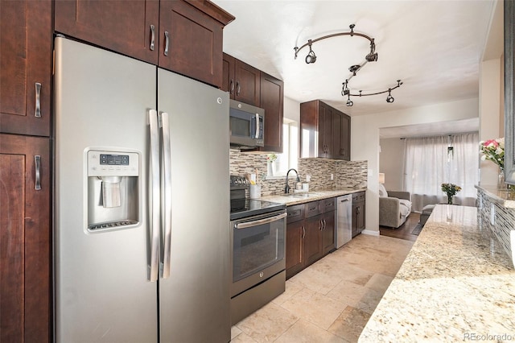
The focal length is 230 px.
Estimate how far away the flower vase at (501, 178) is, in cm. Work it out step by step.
Endpoints: (499, 168), (503, 189)
True size ≈ 15.2 cm
Size in pixels = √((503 - 499)² + (189 - 168)²) = 21 px
Distance = focal length × true size / size in pixels = 230 × 15.2 / 21 = 166.5 cm
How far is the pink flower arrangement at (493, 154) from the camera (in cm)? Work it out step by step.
Endpoints: (501, 138), (501, 170)
True size ≈ 19.3 cm
Size in pixels = 170 - 138 = 32 px
Distance = focal length × true size / size in pixels = 230 × 19.3 / 32 = 138.7 cm
